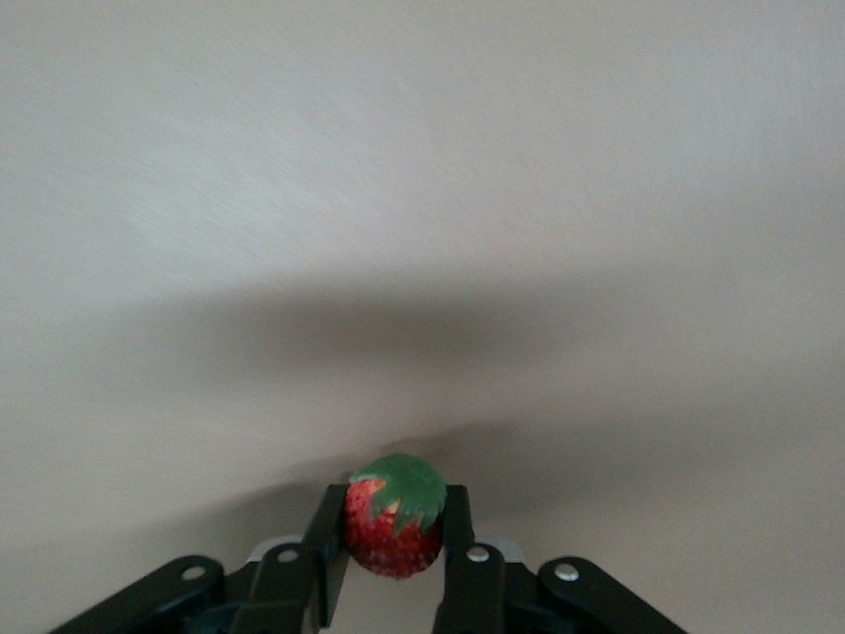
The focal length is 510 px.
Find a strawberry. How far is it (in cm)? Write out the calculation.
Pixel: (394, 505)
Edge pixels: (388, 576), (399, 453)
Apparent size = √((399 - 388)² + (576 - 453)²) = 123 px
Physical size ≈ 3.3 cm
Depth = focal length × physical size / apparent size = 510 × 3.3 / 123 = 13.7 cm
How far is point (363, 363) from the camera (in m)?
0.16
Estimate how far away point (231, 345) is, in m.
0.15
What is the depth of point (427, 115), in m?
0.15
